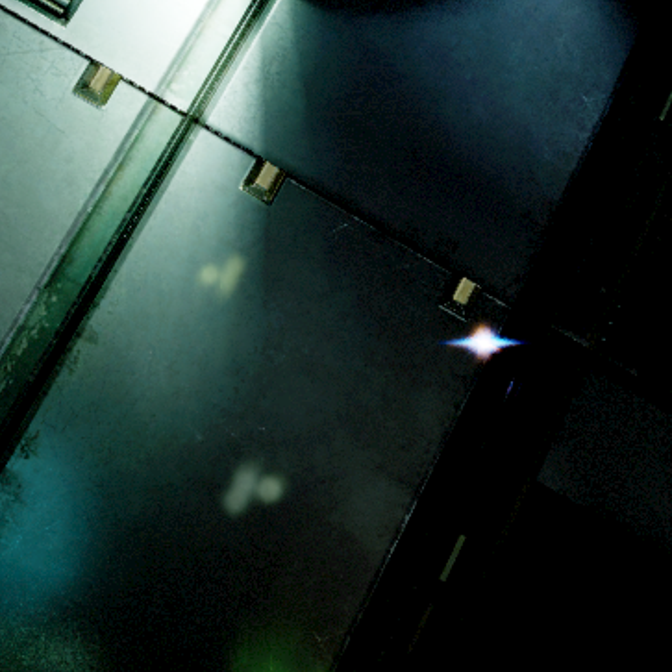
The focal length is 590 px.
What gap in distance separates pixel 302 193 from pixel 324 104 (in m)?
0.42

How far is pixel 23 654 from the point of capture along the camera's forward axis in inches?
80.6

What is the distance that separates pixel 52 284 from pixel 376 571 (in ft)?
5.86

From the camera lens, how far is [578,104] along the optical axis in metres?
3.04

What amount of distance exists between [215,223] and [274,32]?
0.90 meters

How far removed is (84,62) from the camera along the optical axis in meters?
2.40

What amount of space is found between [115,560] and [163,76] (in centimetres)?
201

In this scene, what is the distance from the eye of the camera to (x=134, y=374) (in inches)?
90.6

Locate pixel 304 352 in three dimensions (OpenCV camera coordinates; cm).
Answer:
(-15, 8, 252)

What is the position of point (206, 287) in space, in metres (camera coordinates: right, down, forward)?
(-0.55, -0.20, 2.43)

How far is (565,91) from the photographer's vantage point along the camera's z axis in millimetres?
3031

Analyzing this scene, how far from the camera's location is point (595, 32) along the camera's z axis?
3116mm

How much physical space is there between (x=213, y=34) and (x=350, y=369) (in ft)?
5.13

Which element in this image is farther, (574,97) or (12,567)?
(574,97)

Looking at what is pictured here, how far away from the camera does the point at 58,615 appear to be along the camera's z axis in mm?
2101

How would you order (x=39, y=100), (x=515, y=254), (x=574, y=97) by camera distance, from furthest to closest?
(x=574, y=97) → (x=515, y=254) → (x=39, y=100)

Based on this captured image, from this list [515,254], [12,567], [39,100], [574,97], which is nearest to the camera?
[12,567]

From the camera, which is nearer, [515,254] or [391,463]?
[391,463]

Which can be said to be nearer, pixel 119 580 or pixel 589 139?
pixel 119 580

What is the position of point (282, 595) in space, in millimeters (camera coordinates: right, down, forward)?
(-227, 1063, 2363)

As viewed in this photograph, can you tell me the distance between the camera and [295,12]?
8.85 feet

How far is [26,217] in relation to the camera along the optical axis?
7.39ft

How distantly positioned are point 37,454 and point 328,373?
1.23 metres
